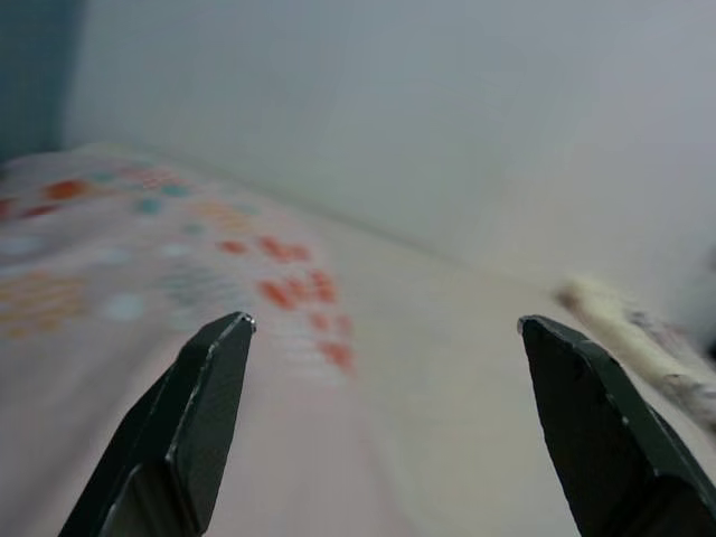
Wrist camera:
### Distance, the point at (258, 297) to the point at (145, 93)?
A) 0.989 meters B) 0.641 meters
B) 0.641 meters

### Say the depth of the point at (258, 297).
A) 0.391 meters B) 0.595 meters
A) 0.391 meters

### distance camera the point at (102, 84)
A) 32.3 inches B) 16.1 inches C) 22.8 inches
A) 32.3 inches

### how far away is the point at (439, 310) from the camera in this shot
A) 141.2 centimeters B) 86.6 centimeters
B) 86.6 centimeters

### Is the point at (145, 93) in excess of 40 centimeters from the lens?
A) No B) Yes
B) Yes

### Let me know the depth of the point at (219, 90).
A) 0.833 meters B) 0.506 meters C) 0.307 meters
A) 0.833 meters

